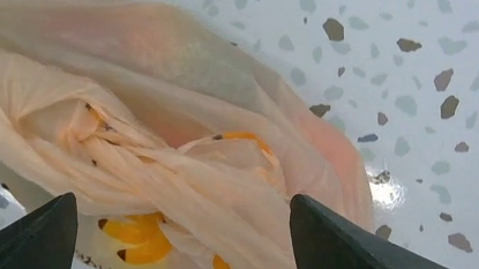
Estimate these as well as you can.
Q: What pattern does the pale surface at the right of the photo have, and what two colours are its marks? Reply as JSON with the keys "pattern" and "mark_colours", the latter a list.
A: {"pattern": "speckled", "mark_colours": ["brown", "grey"]}
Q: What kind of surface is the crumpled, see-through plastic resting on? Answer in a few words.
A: A shiny, white terrazzo-style surface
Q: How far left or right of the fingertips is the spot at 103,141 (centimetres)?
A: 4.4 centimeters to the left
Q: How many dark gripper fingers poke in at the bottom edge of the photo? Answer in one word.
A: Two
